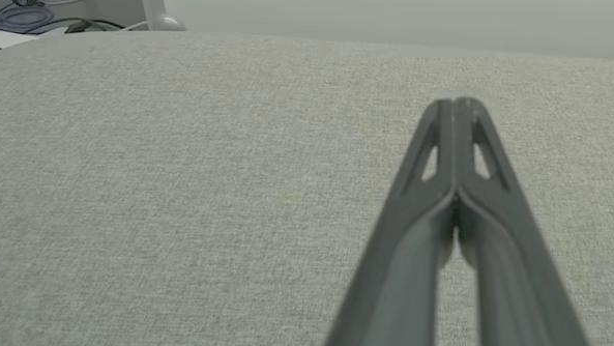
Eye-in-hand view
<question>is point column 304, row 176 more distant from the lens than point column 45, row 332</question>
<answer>Yes</answer>
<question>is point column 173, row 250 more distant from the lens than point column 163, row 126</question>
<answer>No</answer>
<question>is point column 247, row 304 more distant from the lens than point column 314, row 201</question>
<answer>No</answer>
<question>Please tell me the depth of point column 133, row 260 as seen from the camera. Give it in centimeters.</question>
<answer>About 27.9 cm</answer>
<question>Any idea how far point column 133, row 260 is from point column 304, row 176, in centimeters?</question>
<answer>About 9.4 cm</answer>
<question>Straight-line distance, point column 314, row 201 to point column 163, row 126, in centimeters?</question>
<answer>About 12.4 cm</answer>
